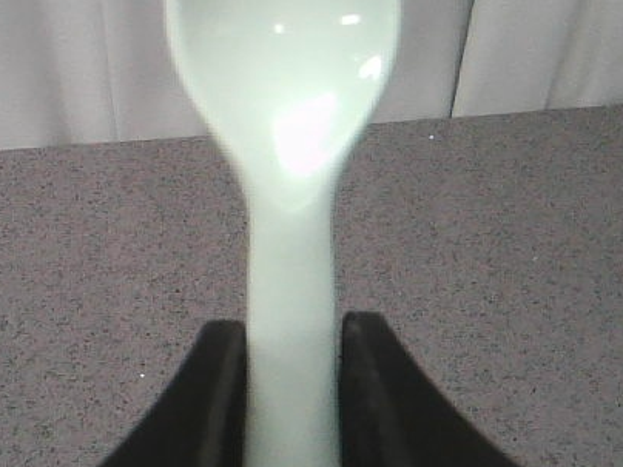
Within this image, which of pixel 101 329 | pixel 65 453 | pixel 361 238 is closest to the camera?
pixel 65 453

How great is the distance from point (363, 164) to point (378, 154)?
22 millimetres

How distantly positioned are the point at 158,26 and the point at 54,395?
0.314m

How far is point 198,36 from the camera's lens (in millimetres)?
133

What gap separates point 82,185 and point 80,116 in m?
0.079

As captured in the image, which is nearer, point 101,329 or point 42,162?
point 101,329

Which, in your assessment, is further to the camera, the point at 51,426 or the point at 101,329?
the point at 101,329

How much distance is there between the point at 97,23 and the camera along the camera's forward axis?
2.101ft

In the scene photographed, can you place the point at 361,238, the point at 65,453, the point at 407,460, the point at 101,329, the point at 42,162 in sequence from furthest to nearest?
the point at 42,162 → the point at 361,238 → the point at 101,329 → the point at 65,453 → the point at 407,460

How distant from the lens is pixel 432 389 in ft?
0.307

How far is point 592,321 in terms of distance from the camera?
58.4 cm

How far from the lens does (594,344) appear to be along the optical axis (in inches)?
22.42

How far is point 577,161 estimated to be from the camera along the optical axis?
72.2cm

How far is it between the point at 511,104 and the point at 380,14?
0.666 metres

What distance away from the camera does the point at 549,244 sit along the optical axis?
64.1 cm

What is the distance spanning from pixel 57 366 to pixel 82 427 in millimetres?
55

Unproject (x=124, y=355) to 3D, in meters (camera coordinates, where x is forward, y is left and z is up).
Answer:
(0.549, 0.134, -0.087)

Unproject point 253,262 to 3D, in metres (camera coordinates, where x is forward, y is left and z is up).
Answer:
(0.112, 0.008, -0.004)

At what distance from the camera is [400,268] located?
24.24 inches

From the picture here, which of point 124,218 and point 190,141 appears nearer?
point 124,218

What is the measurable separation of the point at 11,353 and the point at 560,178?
0.487 m

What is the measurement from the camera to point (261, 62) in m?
0.133

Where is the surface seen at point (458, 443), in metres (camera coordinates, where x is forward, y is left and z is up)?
(0.083, -0.016, -0.022)
